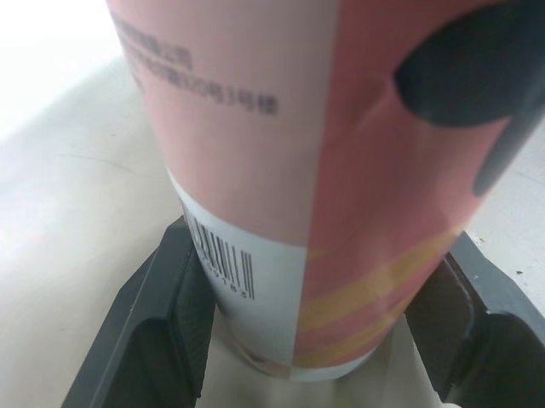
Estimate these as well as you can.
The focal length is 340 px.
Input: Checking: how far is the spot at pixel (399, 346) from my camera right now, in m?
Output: 0.082m
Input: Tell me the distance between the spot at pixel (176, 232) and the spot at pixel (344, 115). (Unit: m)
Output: 0.045m
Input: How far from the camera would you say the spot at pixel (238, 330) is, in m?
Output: 0.071m
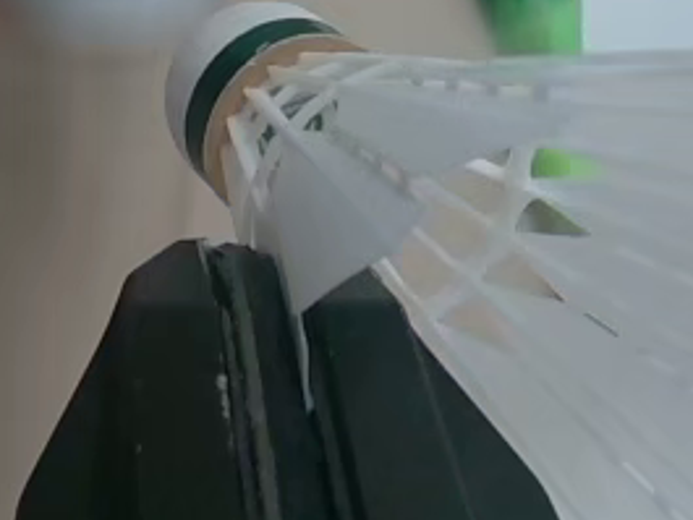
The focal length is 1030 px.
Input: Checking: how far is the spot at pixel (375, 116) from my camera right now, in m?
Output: 0.098m
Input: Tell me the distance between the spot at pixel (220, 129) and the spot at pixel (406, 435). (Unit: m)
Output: 0.052m
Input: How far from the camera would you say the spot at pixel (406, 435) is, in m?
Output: 0.067m
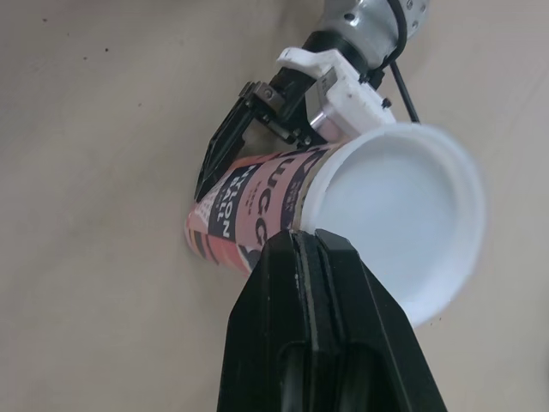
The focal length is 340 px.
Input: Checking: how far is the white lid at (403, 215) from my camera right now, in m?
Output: 0.120m
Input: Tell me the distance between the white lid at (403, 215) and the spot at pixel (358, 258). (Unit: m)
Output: 0.054m
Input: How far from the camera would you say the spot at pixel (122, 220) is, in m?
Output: 0.209m
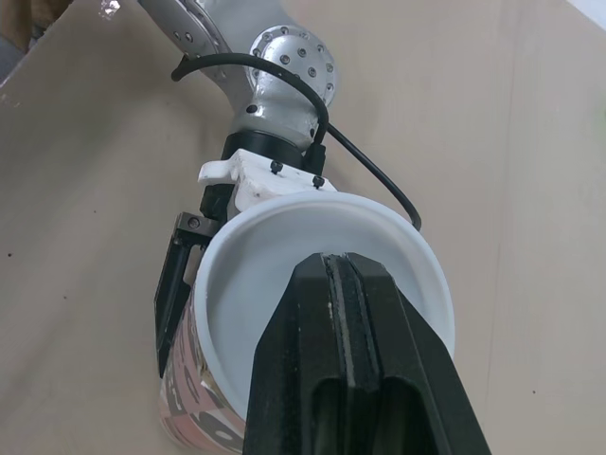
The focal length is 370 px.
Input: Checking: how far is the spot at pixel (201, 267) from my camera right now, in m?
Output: 0.085m
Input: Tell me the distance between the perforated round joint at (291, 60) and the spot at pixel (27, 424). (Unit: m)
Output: 0.226m
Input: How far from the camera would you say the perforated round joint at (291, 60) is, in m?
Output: 0.206m
